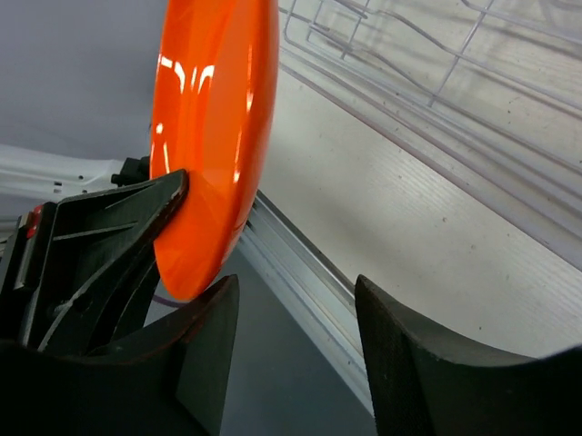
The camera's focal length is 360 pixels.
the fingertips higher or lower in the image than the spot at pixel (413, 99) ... lower
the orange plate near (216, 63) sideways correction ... 1.4 in to the left
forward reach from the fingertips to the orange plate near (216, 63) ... 2.9 in
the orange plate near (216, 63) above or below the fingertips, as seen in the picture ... above
